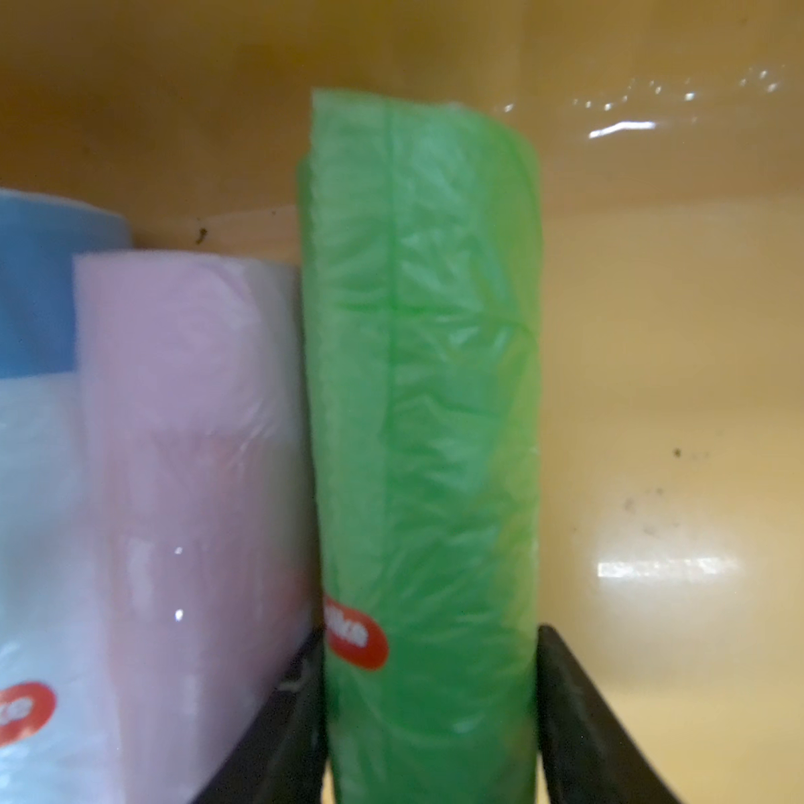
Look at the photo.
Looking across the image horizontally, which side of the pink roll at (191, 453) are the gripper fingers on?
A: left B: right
B

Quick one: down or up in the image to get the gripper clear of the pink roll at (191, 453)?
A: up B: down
B

